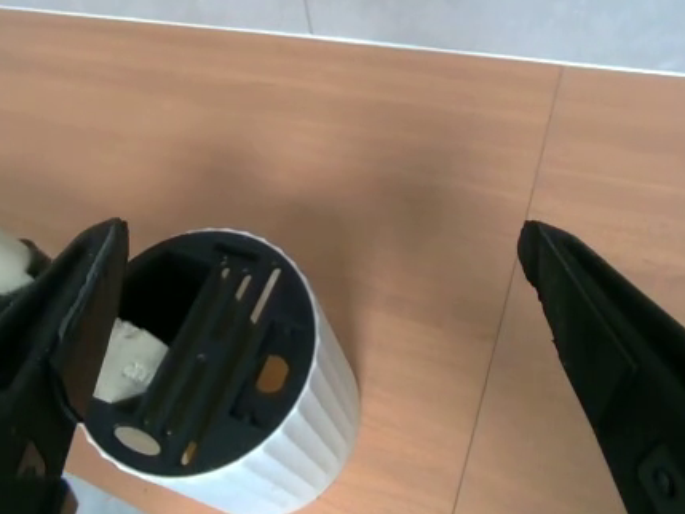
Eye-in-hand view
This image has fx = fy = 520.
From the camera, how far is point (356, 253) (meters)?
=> approx. 0.519 meters
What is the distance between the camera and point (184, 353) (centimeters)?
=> approx. 29.0 centimeters
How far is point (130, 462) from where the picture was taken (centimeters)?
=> approx. 26.9 centimeters
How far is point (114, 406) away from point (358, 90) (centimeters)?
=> approx. 46.9 centimeters
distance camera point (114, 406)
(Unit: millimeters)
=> approx. 285 millimeters
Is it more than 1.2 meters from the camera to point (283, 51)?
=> no
